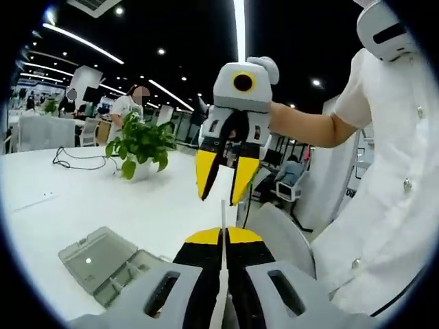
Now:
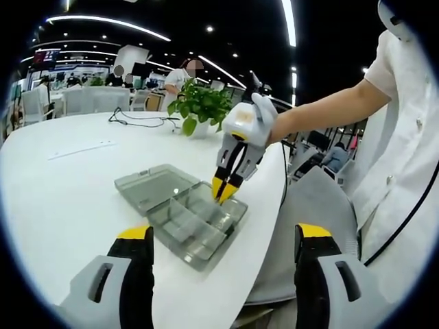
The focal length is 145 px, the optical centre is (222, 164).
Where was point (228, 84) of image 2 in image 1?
[177, 108]
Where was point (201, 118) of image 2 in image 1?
[140, 159]
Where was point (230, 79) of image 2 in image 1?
[179, 103]
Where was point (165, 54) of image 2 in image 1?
[118, 78]
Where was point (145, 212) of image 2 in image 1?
[92, 292]
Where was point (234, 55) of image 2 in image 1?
[183, 78]
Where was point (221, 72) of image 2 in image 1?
[170, 97]
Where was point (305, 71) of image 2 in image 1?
hidden
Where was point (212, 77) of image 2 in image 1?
[162, 102]
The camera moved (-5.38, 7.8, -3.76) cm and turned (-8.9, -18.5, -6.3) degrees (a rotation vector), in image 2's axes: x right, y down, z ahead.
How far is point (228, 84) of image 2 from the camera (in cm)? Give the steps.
In image 1: (177, 108)
Lens distortion: too large to triangulate
Depth by eye ≈ 510.5 cm
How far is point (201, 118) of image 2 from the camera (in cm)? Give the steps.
In image 1: (140, 159)
Lens distortion: too large to triangulate
Depth by eye ≈ 68.8 cm
